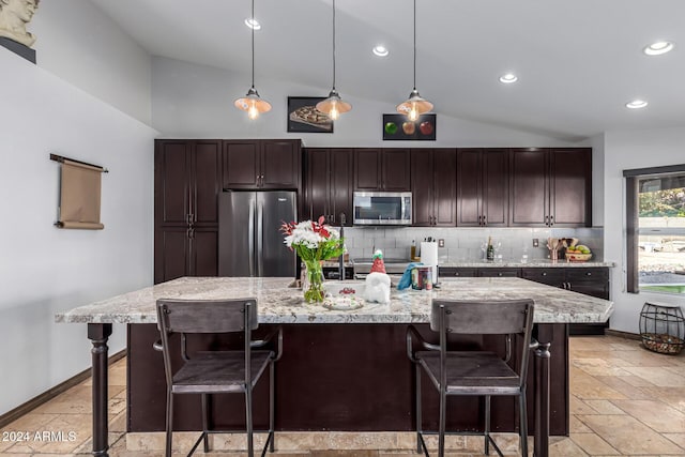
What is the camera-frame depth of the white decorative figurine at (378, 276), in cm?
188.6
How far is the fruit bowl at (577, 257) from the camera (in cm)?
442.6
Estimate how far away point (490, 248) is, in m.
4.71
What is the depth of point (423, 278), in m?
2.19
